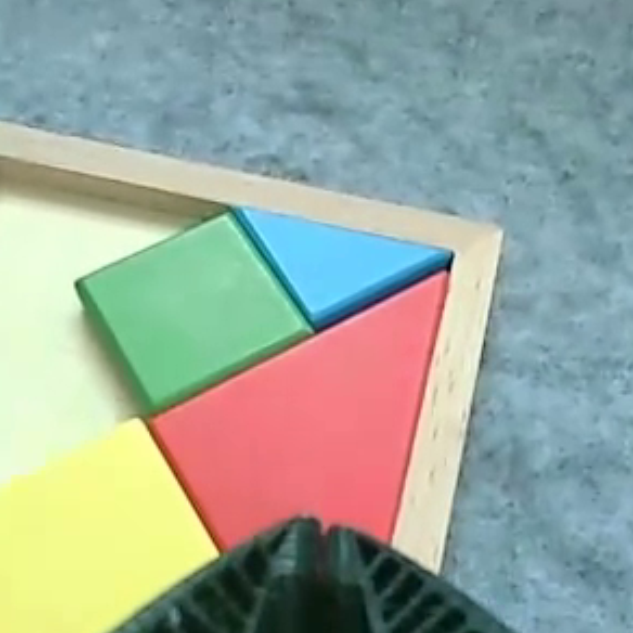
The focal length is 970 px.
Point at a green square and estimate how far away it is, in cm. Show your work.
Location: (189, 306)
Opposite edges: (112, 349), (272, 267)
Size in the image = sqrt((272 - 112)^2 + (349 - 267)^2) = 180 px
Physical size: about 3.5 cm
Depth = focal length * physical size / size in the image = 970 * 3.5 / 180 = 18.9 cm
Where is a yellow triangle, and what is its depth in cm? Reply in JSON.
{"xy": [14, 560], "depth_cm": 16.4}
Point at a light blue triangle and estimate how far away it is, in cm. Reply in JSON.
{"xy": [339, 261], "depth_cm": 20.0}
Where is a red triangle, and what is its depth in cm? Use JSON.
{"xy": [317, 430], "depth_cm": 18.1}
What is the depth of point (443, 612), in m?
0.105
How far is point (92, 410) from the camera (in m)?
0.187
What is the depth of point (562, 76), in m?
0.243
